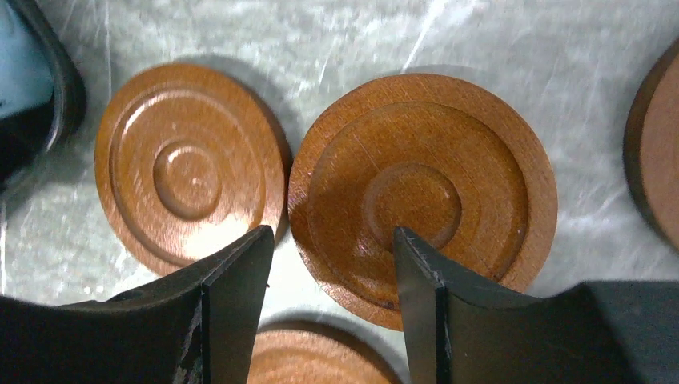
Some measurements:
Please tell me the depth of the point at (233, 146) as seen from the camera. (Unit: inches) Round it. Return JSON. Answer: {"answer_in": 6}
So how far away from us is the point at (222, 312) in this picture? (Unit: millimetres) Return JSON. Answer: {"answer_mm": 91}
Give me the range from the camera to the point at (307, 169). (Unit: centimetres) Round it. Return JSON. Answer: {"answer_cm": 15}
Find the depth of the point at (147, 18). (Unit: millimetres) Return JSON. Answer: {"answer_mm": 172}
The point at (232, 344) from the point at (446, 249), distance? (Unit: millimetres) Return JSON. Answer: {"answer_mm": 88}
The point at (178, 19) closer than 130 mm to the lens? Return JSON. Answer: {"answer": false}
